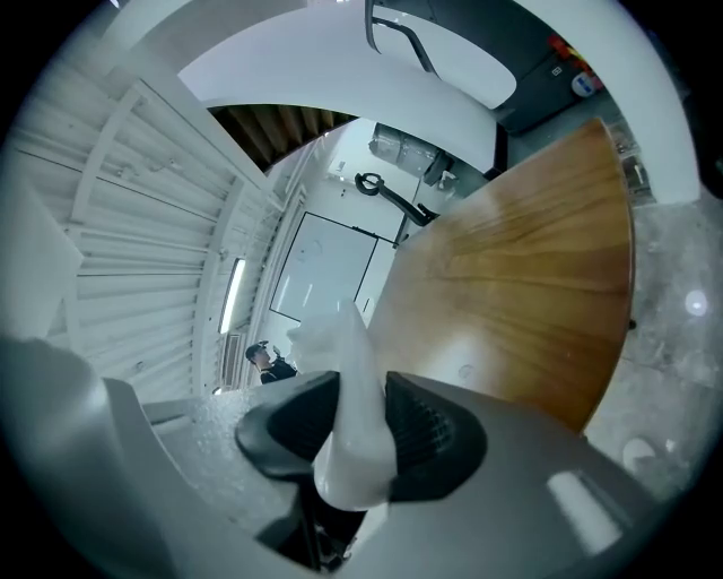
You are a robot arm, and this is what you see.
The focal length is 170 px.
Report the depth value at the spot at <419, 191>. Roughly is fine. roughly 315 cm
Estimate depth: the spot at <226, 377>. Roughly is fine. roughly 258 cm
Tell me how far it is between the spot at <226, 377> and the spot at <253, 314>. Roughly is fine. roughly 139 cm
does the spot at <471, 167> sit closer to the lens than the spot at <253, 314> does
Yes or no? yes
